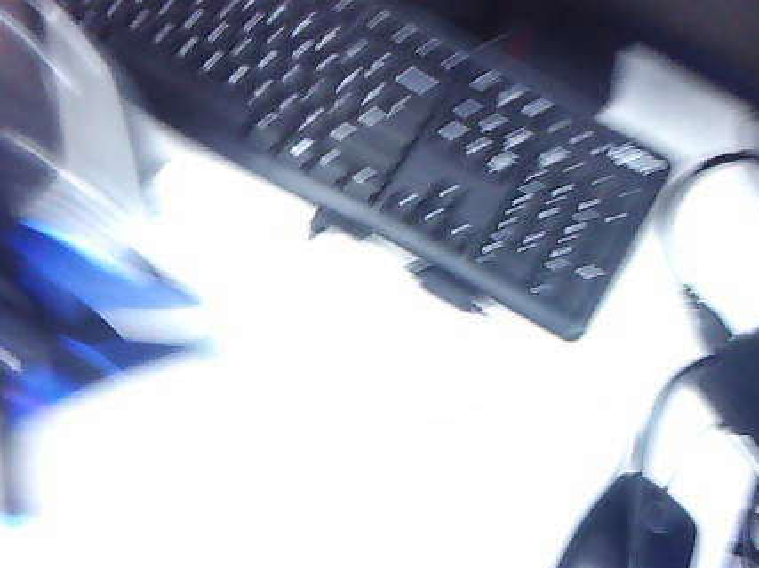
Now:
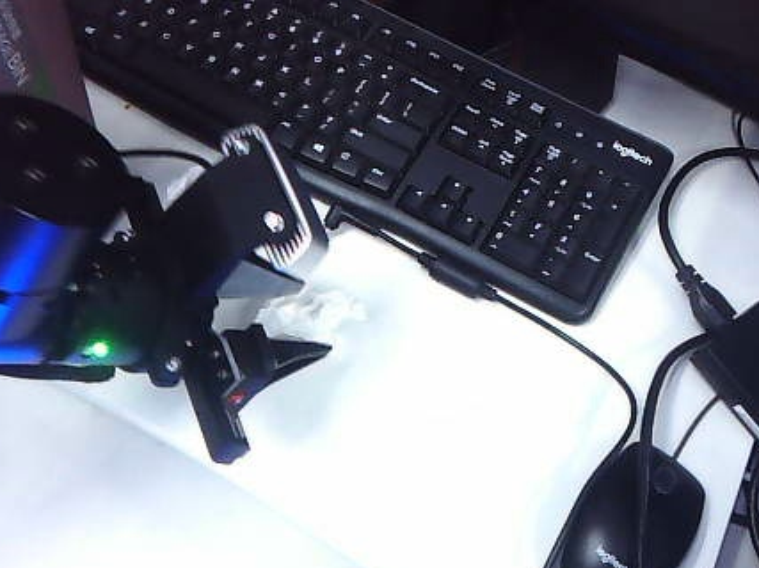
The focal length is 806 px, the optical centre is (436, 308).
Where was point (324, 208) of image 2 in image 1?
[308, 213]
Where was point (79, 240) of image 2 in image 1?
moved
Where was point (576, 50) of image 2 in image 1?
[575, 46]
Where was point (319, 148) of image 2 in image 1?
[300, 147]
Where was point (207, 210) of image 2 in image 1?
moved
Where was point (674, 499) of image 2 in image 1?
[666, 537]
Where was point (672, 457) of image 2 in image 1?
[664, 489]
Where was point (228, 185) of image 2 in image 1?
moved
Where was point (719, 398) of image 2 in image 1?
[716, 426]
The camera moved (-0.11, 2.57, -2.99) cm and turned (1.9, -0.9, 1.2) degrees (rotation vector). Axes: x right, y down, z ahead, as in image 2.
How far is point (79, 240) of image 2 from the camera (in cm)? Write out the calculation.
Same point in image 1: it moved, so can't triangulate
Estimated depth ≈ 28.9 cm
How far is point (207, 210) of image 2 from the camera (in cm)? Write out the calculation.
Same point in image 1: it moved, so can't triangulate
Estimated depth ≈ 37.2 cm
